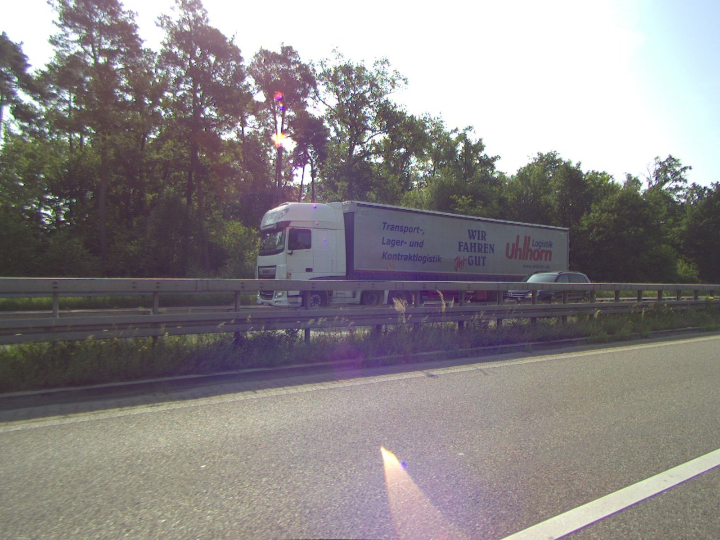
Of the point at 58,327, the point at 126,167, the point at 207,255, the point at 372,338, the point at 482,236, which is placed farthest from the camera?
the point at 126,167

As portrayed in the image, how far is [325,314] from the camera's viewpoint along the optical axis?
7859 mm

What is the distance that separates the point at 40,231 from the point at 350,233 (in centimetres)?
3144

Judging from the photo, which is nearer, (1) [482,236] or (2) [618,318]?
(2) [618,318]

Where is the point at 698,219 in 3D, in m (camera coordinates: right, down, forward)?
(55.49, -7.96, 76.14)

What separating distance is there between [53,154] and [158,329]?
47.8 m

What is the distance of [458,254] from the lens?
19.6m

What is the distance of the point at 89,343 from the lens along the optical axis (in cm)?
613

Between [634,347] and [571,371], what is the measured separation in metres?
3.56

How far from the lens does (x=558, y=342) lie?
1033cm

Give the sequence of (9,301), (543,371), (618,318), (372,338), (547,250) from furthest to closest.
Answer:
(547,250)
(9,301)
(618,318)
(372,338)
(543,371)

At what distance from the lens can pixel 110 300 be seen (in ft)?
57.3

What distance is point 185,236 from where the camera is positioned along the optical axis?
32698mm

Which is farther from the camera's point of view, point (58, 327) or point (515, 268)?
point (515, 268)

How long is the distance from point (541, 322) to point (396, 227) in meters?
7.77

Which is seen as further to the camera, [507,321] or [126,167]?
[126,167]

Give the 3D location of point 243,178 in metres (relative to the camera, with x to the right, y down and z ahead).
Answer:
(-8.74, -6.61, 32.83)

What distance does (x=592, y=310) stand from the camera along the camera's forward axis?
37.3 feet

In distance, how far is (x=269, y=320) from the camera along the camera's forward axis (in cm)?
730

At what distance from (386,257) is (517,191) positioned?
2011 inches

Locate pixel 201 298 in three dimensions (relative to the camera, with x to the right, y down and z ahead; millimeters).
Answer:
(-7148, 1235, 19527)

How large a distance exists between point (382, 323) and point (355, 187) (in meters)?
29.6

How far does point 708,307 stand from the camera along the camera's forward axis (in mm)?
15725
